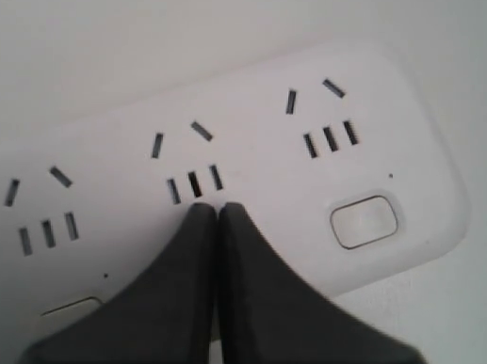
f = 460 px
Seen from the hand camera, aiming at the power strip located at (317,137) calls for a shift up.
